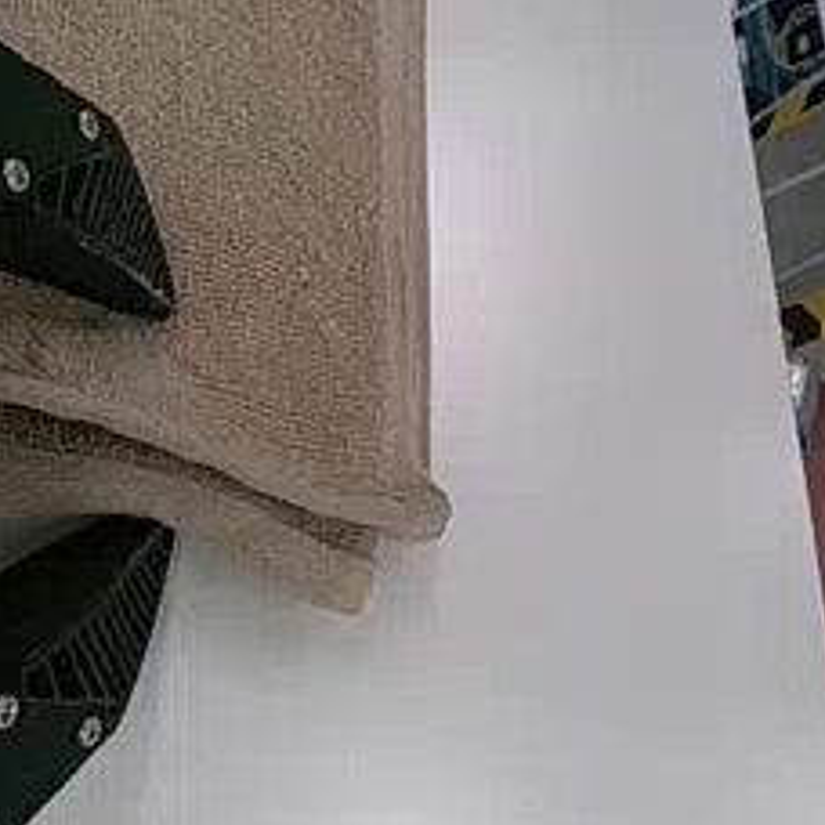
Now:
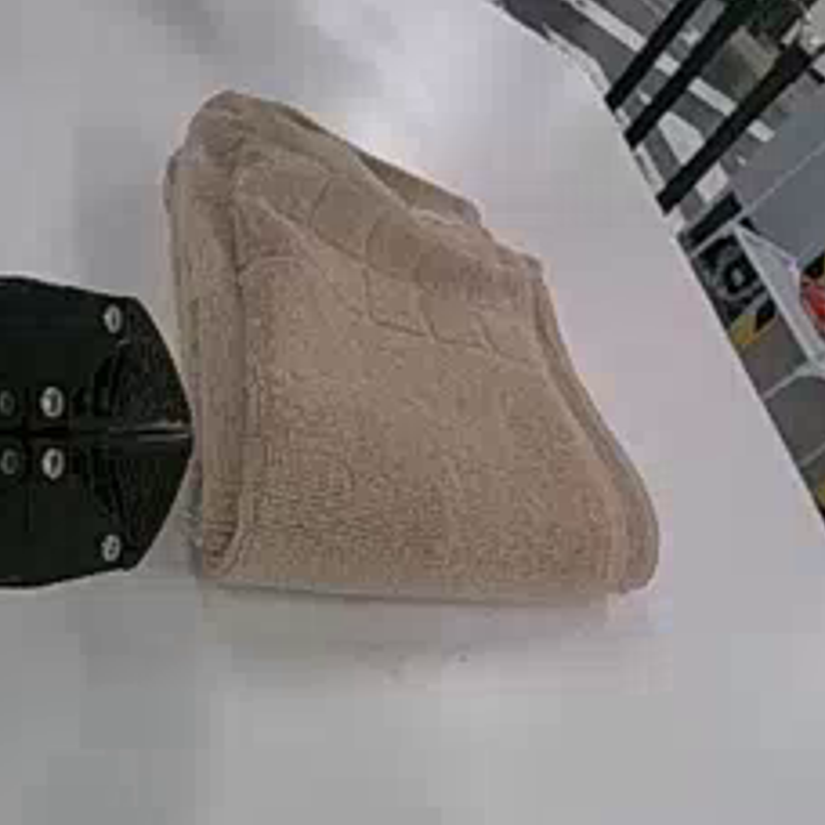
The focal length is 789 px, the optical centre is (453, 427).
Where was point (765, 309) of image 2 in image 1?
[821, 87]
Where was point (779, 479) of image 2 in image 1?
[743, 232]
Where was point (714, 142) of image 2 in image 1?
out of view
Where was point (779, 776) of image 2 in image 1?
[621, 542]
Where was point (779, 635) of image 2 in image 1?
[678, 398]
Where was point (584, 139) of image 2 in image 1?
out of view
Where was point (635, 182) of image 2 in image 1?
out of view
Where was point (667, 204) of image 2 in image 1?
out of view
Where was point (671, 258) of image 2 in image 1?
out of view
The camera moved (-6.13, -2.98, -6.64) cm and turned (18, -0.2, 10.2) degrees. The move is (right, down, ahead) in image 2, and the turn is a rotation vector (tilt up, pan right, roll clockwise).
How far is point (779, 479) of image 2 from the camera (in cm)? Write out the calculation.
In image 1: (743, 232)
Lens distortion: small
Corrected for the turn = (743, 232) rotated by (-18, 0.2, -10.2) degrees = (719, 436)
Shift in x = 719 - 779 = -60 px
Pixels from centre = 719 - 453 = 266 px
Depth = (focal length × move right - pixels from centre × move ahead) / shift = (789 × (-6.13) - 266 × (-6.64)) / (-60) = (-4836.57 - (-1766.24)) / (-60) = -3070.33 / (-60) = 51.2 cm
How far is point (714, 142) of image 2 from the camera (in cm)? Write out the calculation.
In image 1: out of view, so can't triangulate
Depth by eye ≈ 215.7 cm
